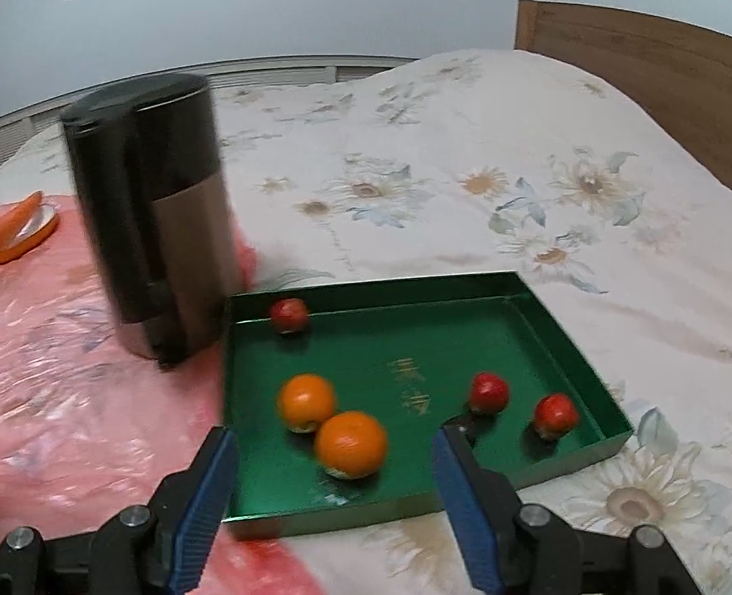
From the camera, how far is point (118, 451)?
248 mm

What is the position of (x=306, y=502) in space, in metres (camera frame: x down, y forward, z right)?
(0.133, 0.244, -0.037)

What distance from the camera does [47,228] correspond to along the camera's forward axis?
50.7 cm

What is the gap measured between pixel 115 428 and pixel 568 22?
1.71 meters

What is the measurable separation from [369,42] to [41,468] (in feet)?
6.93

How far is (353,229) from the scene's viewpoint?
52.4cm

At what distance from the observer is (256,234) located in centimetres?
51.2

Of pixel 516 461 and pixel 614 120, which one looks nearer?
pixel 516 461

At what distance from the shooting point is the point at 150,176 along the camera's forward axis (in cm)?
25.7

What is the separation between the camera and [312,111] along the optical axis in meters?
1.05

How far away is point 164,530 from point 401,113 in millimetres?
966

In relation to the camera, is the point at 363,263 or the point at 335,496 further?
the point at 363,263

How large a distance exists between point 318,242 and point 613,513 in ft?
1.38

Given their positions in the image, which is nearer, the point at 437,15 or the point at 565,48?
the point at 565,48

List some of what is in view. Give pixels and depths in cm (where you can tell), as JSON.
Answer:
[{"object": "green tray", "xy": [380, 287], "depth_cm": 40.2}, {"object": "wooden headboard", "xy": [717, 90]}]

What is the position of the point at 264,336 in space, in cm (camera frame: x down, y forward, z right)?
(3.5, 36.9, -9.2)

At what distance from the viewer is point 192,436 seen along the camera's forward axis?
0.872ft

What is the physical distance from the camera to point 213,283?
13.85 inches
